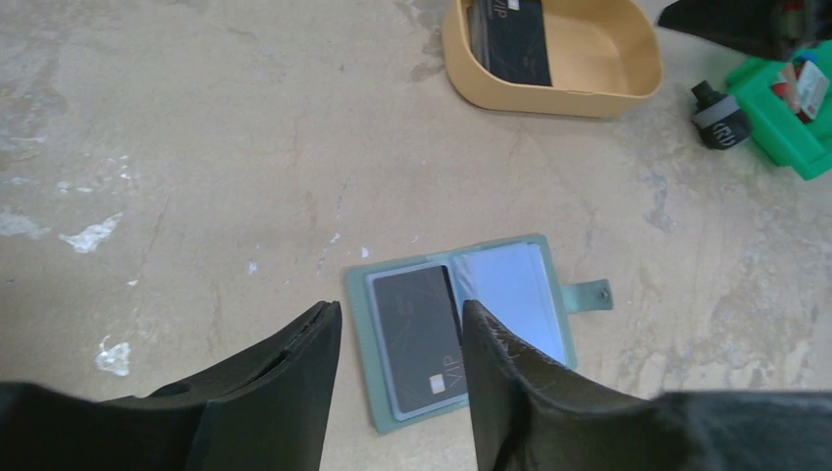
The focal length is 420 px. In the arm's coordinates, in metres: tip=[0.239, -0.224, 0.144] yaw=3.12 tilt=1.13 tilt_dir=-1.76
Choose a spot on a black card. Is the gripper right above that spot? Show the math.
Black card: at (414, 296)
Going straight down, the gripper lands at: (343, 331)
Error right in the image ~ 0.045 m
Error up in the image ~ 0.022 m
Image right, in the arm's axes = (cos(yaw), sin(yaw)) = (cos(3.12), sin(3.12)) = (-1.000, 0.022)
Image up, in the arm's axes = (-sin(yaw), cos(yaw)) = (-0.022, -1.000)
Move = error right * image right + error up * image up = 0.045 * (-1.000, 0.022) + 0.022 * (-0.022, -1.000) = (-0.045, -0.021) m
New position = tip + move = (0.239, -0.224) + (-0.045, -0.021) = (0.194, -0.245) m
Length of the move = sqrt((-0.045)**2 + (-0.021)**2) = 0.050 m
Lined up (within 0.02 m)? 0.050 >= 0.02, so no
